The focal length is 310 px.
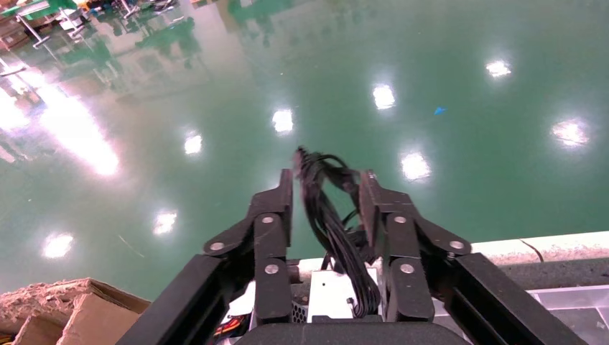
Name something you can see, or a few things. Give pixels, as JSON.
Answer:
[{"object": "wires", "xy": [331, 216]}]

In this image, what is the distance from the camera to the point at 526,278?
0.38 meters

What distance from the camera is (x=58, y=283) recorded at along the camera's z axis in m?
0.35

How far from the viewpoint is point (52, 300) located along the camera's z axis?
0.34 meters

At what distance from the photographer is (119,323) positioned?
349 mm

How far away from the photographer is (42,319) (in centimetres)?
35.8

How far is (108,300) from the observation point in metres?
0.35
